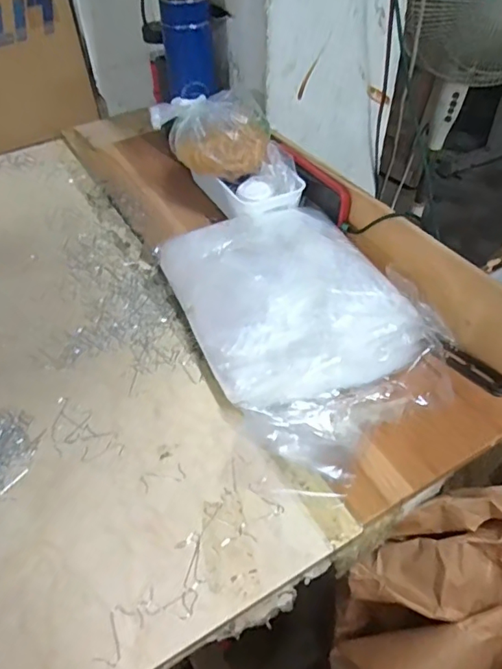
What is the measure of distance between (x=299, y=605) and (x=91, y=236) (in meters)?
0.739

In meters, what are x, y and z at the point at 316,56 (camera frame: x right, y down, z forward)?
(0.082, -0.351, 0.660)

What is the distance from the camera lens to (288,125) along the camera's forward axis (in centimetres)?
70.2

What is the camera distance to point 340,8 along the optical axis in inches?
25.07

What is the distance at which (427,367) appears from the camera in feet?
1.585

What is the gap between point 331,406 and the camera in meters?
0.453

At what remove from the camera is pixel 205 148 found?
0.606 metres

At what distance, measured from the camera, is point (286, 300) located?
0.479 m

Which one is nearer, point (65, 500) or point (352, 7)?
point (65, 500)

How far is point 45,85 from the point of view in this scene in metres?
0.817

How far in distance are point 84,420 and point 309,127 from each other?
50.1 centimetres

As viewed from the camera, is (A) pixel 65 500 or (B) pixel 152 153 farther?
(B) pixel 152 153

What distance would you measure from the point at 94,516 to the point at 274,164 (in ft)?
1.385

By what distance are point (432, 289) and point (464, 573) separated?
0.252 m

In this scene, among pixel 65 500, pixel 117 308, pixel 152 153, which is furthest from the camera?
pixel 152 153

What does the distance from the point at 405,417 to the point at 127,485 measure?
24.1cm

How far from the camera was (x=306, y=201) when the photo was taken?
62.1 centimetres

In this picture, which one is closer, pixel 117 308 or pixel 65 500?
pixel 65 500

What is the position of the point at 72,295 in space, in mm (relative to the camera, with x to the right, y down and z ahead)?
(-198, -43, 582)

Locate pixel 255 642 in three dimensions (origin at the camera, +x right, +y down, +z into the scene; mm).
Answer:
(9, 565, 960)

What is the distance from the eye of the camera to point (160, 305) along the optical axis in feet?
1.860

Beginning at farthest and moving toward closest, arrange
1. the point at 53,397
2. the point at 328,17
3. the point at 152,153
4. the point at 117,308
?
the point at 152,153 → the point at 328,17 → the point at 117,308 → the point at 53,397

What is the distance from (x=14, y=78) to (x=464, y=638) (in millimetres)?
897
